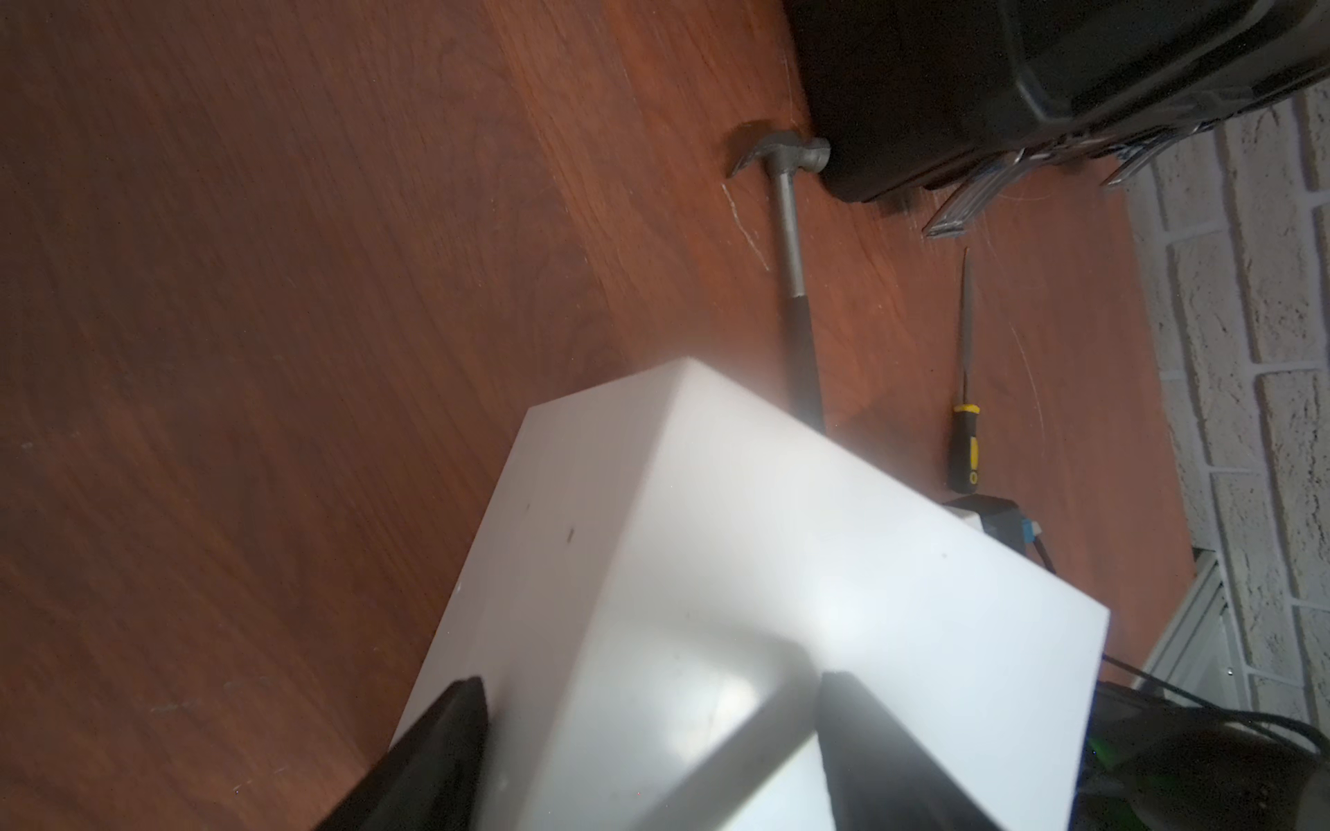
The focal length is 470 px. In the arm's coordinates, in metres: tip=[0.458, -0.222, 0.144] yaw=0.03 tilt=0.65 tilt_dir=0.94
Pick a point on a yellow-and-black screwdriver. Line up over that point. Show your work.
Yellow-and-black screwdriver: at (963, 454)
Where the gripper would land: (656, 686)
Gap right in the picture: about 0.299 m
Gap up in the picture: about 0.035 m
Picture right, in the arm's axes = (cos(yaw), sin(yaw)) = (cos(0.03), sin(0.03)) = (1.000, 0.030)
Picture up, in the arm's axes = (-sin(yaw), cos(yaw)) = (-0.030, 1.000)
Move = gap right * picture right + gap up * picture up = 0.299 * (1.000, 0.030) + 0.035 * (-0.030, 1.000) = (0.298, 0.044) m
New position = tip + move = (0.458, -0.222) + (0.298, 0.044) = (0.756, -0.178) m
Distance to move = sqrt(0.298^2 + 0.044^2) = 0.301 m
Lined up before the move (within 0.02 m)? 0.301 >= 0.02, so no
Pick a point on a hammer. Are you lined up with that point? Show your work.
Hammer: at (787, 154)
Where the gripper would land: (656, 686)
Gap right in the picture: about 0.134 m
Gap up in the picture: about 0.195 m
Picture right, in the arm's axes = (cos(yaw), sin(yaw)) = (cos(0.03), sin(0.03)) = (1.000, 0.030)
Picture up, in the arm's axes = (-sin(yaw), cos(yaw)) = (-0.030, 1.000)
Move = gap right * picture right + gap up * picture up = 0.134 * (1.000, 0.030) + 0.195 * (-0.030, 1.000) = (0.128, 0.199) m
New position = tip + move = (0.458, -0.222) + (0.128, 0.199) = (0.586, -0.023) m
Distance to move = sqrt(0.128^2 + 0.199^2) = 0.237 m
Lined up (within 0.02 m)? 0.237 >= 0.02, so no
